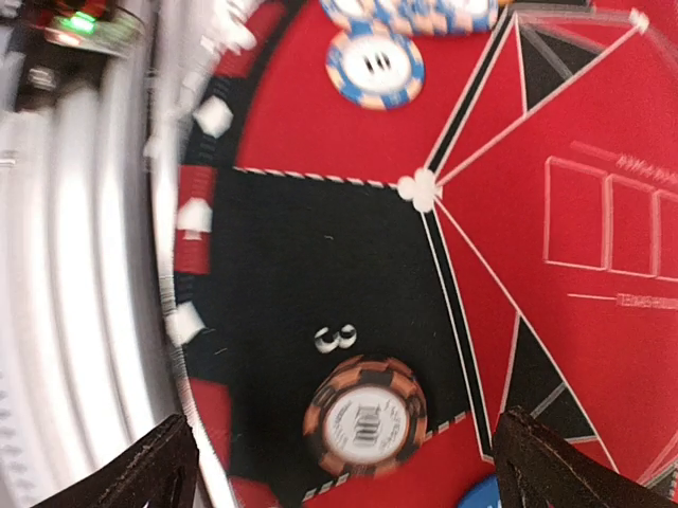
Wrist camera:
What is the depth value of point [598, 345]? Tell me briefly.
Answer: The estimated depth of point [598, 345] from the camera is 5.1 inches.
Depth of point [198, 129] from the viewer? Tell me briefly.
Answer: The camera is separated from point [198, 129] by 5.3 inches.
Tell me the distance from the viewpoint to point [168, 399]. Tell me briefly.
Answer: The z-distance from the camera to point [168, 399] is 5.1 inches.
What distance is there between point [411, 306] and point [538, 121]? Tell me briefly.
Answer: The estimated distance from point [538, 121] to point [411, 306] is 3.9 inches.
